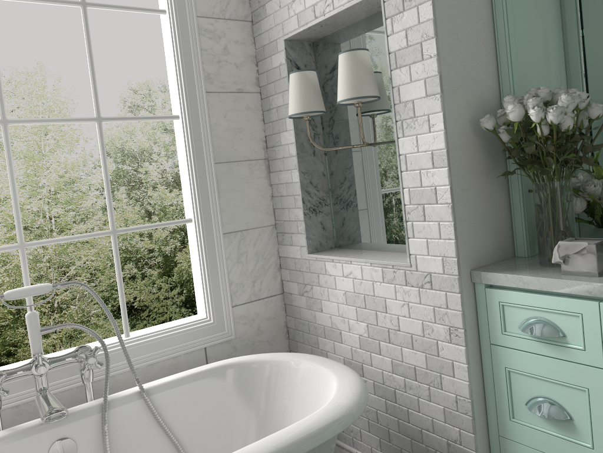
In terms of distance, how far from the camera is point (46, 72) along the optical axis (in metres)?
6.91

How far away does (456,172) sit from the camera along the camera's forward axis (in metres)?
1.93

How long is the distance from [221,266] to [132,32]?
599cm

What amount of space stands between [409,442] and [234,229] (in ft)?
4.28

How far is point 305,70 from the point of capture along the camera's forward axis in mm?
2410

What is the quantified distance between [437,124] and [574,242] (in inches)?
24.1

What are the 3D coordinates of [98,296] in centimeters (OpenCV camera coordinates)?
(-85, 39, 218)

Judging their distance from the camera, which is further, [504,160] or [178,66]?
[178,66]

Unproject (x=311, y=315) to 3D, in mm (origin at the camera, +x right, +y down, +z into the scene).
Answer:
(54, 576, 2716)

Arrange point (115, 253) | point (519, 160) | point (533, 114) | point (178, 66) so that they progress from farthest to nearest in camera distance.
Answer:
point (178, 66), point (115, 253), point (519, 160), point (533, 114)

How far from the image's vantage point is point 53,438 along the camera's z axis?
6.42ft

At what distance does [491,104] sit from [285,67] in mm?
1055

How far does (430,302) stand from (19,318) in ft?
20.6

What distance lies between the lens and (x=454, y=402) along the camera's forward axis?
2008mm

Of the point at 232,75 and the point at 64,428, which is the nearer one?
the point at 64,428

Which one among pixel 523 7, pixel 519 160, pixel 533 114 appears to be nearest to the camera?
pixel 533 114

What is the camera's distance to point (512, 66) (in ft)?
6.71

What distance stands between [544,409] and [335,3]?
1.78 meters

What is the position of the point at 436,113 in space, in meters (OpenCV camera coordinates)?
(0.49, -0.33, 1.92)

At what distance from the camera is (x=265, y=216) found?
2.86m

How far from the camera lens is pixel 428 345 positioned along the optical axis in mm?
2081

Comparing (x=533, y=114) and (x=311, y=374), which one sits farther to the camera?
(x=311, y=374)

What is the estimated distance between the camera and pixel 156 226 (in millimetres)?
2532
